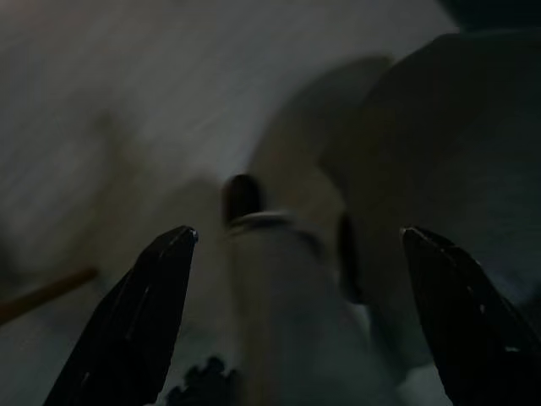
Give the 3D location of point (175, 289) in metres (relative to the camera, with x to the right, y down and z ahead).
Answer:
(-0.026, 0.024, 0.093)

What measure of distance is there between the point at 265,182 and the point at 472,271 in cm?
52.2

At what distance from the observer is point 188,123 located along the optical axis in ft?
1.912

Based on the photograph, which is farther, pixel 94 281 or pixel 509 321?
pixel 94 281

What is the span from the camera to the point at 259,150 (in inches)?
23.52

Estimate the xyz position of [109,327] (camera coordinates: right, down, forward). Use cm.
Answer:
(-3.3, 2.5, 6.8)

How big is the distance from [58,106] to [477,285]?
2.073ft

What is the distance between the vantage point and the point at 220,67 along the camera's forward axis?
1.927ft

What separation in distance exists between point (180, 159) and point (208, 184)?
0.206 feet

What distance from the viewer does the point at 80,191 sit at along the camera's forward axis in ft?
1.833

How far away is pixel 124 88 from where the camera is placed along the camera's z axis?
564 mm

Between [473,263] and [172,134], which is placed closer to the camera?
[473,263]

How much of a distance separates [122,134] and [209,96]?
0.156 m

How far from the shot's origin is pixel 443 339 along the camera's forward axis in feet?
0.284

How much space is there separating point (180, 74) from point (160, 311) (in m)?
0.563

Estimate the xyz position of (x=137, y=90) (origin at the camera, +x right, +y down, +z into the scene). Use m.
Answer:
(-0.225, -0.183, 0.568)

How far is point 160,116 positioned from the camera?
1.889 feet

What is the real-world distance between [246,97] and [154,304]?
552mm

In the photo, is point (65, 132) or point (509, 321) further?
point (65, 132)

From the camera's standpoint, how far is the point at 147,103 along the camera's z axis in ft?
1.876

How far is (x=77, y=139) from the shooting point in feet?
1.807
